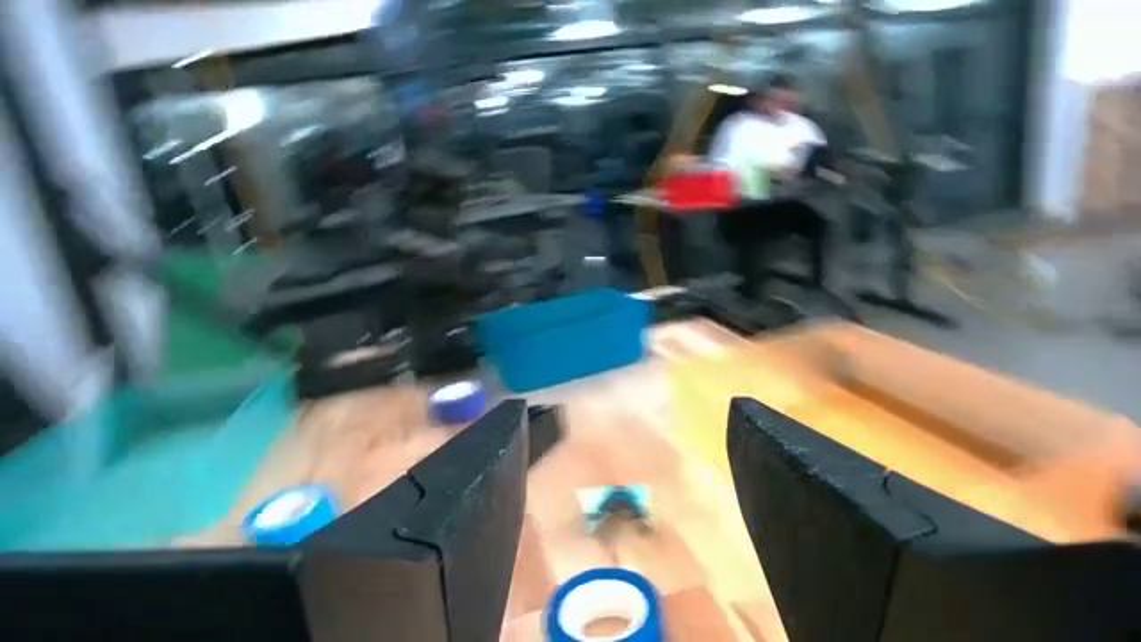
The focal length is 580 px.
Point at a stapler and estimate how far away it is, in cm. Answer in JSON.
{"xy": [542, 423], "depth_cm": 51.9}
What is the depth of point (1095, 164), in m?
3.18
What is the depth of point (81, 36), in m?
2.93
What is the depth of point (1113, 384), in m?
2.06
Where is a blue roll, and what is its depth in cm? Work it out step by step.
Location: (607, 605)
Opposite edges: (549, 604), (658, 604)
Apparent size = 658 - 549 = 109 px
Actual size: about 6.0 cm
Distance from the camera = focal length * actual size / apparent size = 580 * 6.0 / 109 = 31.9 cm
